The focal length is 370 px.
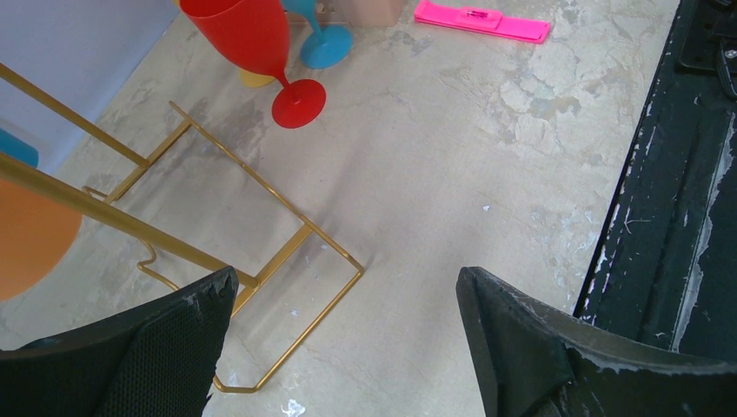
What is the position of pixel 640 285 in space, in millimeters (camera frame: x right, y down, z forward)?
(210, 57, 290)

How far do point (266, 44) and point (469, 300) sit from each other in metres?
0.319

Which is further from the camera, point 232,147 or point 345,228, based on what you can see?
point 232,147

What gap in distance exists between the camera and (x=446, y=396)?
0.301 meters

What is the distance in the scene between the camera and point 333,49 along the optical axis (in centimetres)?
49.0

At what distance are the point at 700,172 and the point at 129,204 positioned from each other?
2.039ft

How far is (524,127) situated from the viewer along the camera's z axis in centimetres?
37.4

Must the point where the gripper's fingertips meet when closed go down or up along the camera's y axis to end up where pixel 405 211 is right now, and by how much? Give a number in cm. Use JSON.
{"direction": "up", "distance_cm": 2.6}

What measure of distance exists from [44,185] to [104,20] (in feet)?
1.848

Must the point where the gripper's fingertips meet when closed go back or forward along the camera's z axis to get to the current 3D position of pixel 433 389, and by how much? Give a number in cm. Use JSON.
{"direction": "forward", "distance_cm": 15.7}

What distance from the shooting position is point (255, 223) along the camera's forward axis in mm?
419

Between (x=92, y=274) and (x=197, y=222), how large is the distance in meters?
0.153

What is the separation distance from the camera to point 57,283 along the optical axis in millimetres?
468

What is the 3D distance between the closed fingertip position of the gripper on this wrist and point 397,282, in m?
0.206

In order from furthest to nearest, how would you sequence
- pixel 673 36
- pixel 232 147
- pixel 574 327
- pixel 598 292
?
1. pixel 232 147
2. pixel 673 36
3. pixel 598 292
4. pixel 574 327

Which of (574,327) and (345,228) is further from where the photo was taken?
(345,228)

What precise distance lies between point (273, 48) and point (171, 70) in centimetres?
30.9

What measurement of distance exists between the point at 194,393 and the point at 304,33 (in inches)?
20.11

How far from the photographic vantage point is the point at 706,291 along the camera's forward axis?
274 millimetres

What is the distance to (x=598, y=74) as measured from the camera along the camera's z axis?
0.374 metres

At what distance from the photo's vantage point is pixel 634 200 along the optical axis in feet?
1.036

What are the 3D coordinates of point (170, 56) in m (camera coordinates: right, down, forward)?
(-0.325, -0.250, 0.592)

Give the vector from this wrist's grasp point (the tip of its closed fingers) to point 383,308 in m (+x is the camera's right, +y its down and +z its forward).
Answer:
(0.017, 0.063, 0.194)

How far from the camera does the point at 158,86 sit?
0.571 m

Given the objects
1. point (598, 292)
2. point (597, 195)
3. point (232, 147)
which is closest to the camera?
point (598, 292)

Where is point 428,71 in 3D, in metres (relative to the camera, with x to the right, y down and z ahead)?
(0.064, -0.164, 0.435)

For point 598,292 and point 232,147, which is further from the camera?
point 232,147
